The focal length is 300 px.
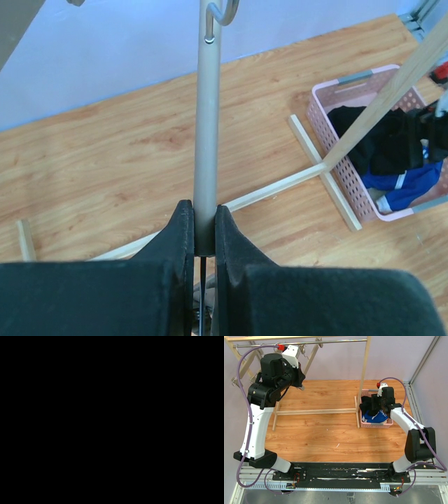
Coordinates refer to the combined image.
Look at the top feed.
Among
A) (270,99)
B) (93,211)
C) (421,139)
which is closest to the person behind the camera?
(421,139)

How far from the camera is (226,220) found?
0.118 meters

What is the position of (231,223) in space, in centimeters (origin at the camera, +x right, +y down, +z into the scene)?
(0.3, 2.1, 11.5)

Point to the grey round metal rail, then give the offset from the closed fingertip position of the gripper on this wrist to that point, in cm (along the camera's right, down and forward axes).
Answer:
(207,140), offset (0.1, -3.2, -1.9)

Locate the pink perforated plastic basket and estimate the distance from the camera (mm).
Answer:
[358,190], 565 mm

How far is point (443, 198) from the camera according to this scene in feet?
1.788

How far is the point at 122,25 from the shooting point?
531 mm

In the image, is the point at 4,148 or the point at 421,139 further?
the point at 4,148

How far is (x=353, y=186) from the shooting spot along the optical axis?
22.85 inches

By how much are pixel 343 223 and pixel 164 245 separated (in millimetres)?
580

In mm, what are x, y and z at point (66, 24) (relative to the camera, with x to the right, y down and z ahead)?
(-261, -238, 486)

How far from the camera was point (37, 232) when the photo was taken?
56.5 centimetres

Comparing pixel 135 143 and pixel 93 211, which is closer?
pixel 93 211

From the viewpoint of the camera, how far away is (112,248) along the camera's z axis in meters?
0.564

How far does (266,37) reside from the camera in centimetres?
71.1

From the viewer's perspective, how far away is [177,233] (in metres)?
0.101

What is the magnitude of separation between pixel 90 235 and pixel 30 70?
32.6 cm

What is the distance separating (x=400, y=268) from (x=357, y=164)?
8.47 inches

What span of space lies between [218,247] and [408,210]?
549mm
